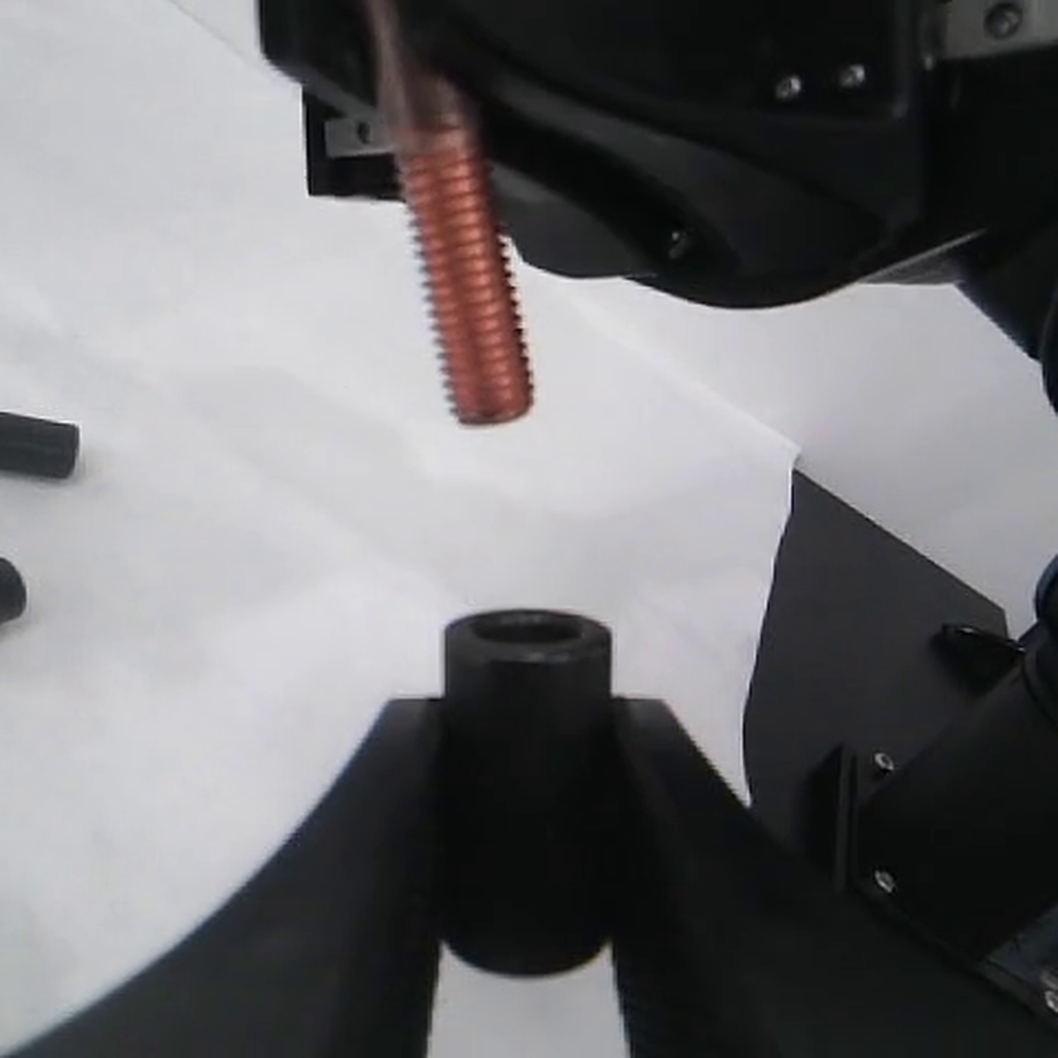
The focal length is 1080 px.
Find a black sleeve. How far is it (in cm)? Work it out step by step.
Pixel: (523, 849)
Opposite edges: (526, 609), (526, 977)
Apparent size = 977 - 609 = 368 px
Actual size: about 3.6 cm
Distance from the camera = focal length * actual size / apparent size = 1080 * 3.6 / 368 = 10.6 cm
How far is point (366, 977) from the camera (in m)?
0.068
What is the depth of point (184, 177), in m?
0.551
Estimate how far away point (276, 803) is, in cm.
29.0
